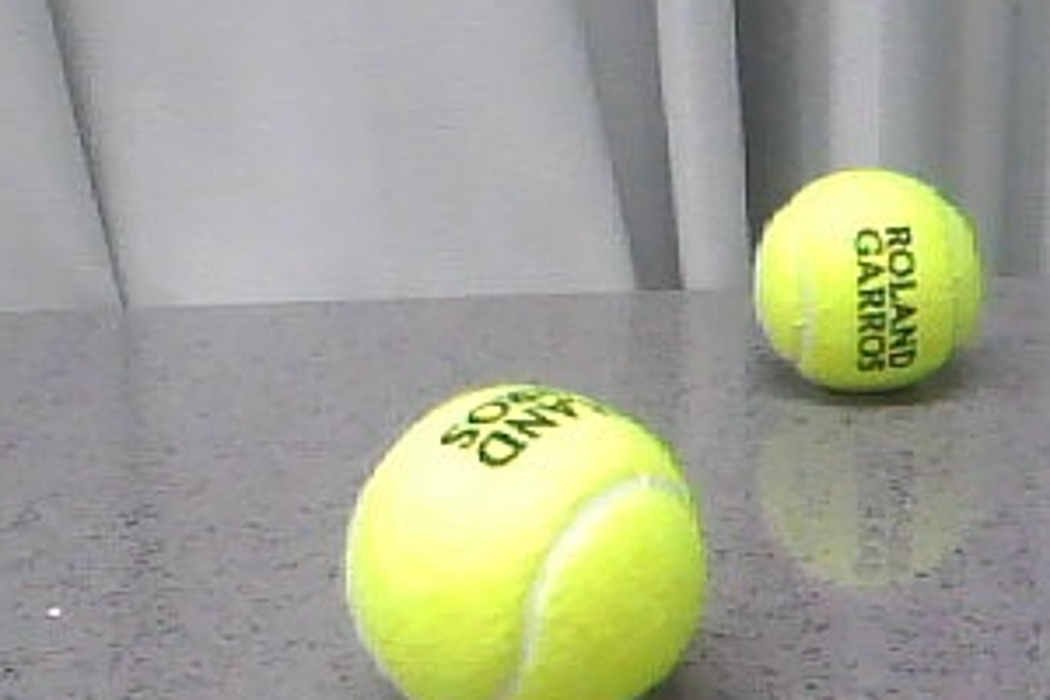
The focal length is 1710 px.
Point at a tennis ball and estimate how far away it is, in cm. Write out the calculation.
Location: (523, 561)
Opposite edges: (344, 563), (705, 563)
Size in pixels = 705 - 344 = 361 px
Real size: about 6.7 cm
Depth = focal length * real size / size in pixels = 1710 * 6.7 / 361 = 31.7 cm
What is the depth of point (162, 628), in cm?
39.2
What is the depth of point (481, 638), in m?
0.30
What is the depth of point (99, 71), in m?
0.64
